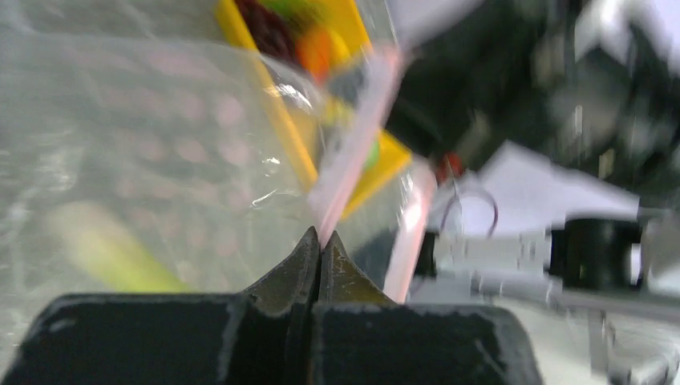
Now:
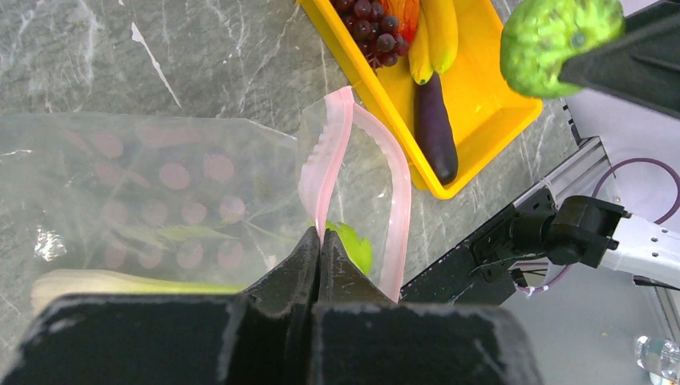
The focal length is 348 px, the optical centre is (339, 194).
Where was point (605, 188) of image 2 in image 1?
[452, 218]
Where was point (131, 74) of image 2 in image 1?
[59, 80]
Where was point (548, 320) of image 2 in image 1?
hidden
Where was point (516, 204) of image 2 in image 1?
[389, 229]
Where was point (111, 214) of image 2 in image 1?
[21, 214]
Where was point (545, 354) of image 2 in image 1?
hidden
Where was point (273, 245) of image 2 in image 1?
[185, 252]
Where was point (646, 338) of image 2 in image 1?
hidden
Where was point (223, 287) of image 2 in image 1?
[133, 289]
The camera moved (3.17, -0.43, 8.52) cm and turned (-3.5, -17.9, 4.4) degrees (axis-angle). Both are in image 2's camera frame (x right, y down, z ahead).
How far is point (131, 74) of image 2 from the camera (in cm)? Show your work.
Same point in image 1: (59, 80)
Lens distortion: small
Corrected for the turn = (59, 80) rotated by (3.5, 17.9, -4.4) degrees = (196, 93)
Disparity in x = 196 - 131 = 65 px
Pixels from centre = 196 - 339 = -143 px
Depth = (focal length · move right - pixels from centre · move ahead) / disparity = (348 · 3.17 - (-143) · 8.52) / 65 = (1103.16 - (-1218.36)) / 65 = 2321.52 / 65 = 35.7 cm
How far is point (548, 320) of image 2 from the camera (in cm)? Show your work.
Same point in image 1: hidden, so can't triangulate
Depth ≈ 59.1 cm
